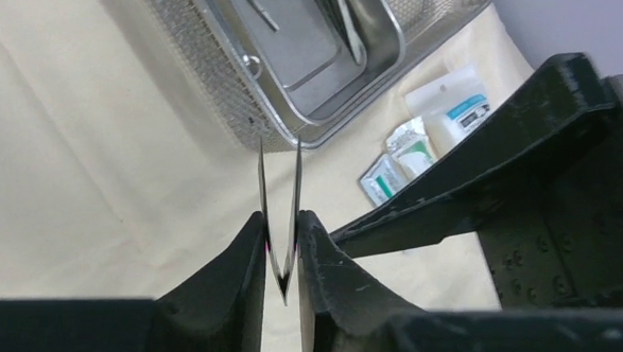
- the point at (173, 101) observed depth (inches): 13.1
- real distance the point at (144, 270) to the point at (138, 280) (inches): 0.3
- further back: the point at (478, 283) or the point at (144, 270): point at (478, 283)
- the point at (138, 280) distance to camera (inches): 11.8
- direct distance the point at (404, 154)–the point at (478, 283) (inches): 6.9
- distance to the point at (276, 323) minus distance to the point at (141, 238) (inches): 2.2
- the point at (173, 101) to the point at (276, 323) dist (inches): 7.5
